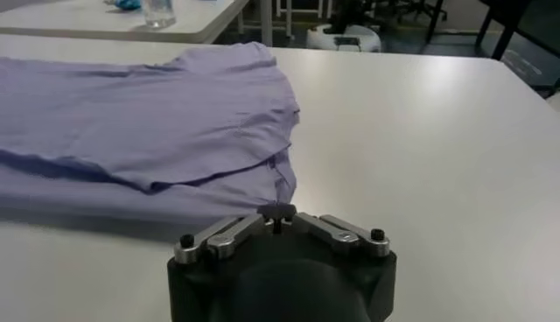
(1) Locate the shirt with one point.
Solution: (148, 122)
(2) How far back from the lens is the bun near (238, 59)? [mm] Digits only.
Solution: no bun in view
